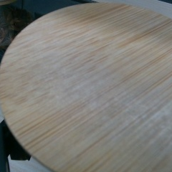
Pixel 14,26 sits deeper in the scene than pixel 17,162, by 0.03 metres.
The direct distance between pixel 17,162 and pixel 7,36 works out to 0.14 metres.
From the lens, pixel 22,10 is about 0.17 metres away.
